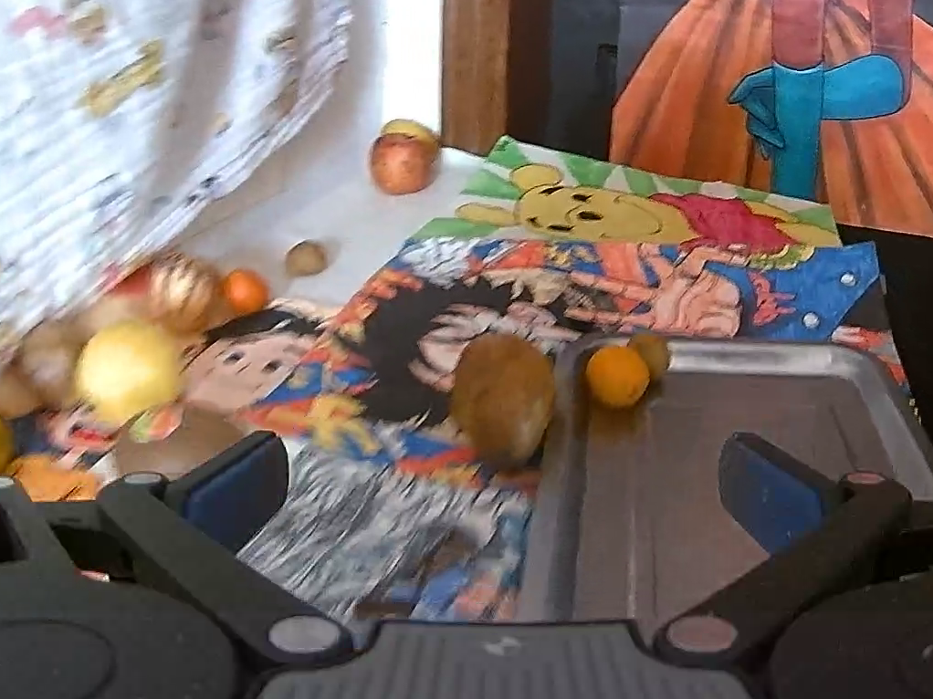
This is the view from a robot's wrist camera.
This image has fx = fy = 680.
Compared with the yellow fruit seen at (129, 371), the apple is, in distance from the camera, farther.
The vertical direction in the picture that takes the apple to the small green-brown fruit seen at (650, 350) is down.
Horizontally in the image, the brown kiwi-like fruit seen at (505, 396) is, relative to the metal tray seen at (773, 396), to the left.
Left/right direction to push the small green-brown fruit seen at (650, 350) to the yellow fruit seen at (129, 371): left.
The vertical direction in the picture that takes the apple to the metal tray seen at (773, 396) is down.
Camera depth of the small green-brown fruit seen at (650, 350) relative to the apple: closer.
